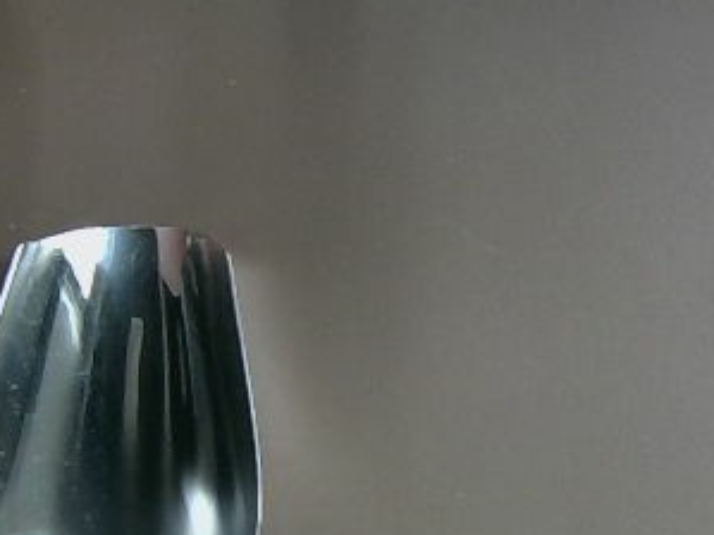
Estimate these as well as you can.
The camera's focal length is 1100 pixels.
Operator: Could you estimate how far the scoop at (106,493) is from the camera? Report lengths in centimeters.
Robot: Roughly 35.9 centimeters from the viewpoint.
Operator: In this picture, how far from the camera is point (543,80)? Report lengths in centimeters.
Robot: 38.7 centimeters from the camera.
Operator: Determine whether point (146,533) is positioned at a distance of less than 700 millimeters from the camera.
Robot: yes
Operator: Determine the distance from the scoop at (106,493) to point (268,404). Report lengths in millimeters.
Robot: Roughly 60 millimeters in a straight line.
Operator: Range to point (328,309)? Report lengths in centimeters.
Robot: I'd estimate 38.3 centimeters.
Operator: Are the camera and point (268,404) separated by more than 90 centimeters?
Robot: no
